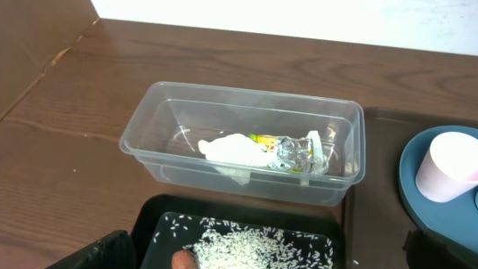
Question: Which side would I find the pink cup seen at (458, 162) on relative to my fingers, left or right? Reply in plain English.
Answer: Hmm, right.

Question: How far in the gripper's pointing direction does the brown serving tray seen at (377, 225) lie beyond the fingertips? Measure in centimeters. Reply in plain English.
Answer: 23.8 cm along the approach axis.

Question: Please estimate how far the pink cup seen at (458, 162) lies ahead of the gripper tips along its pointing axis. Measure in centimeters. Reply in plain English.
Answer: Close to 25.9 cm.

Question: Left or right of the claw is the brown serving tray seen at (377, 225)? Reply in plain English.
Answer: My answer: right.

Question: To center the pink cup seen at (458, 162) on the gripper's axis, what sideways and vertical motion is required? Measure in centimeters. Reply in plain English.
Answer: In gripper coordinates, pointing the fingers straight at the pink cup seen at (458, 162) calls for a shift of 25.2 cm right and 11.9 cm down.

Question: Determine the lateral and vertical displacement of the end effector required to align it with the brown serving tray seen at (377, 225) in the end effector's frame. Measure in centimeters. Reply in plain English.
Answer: Move the gripper 15.2 cm right and 20.8 cm down.

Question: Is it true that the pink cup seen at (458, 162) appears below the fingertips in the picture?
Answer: No.

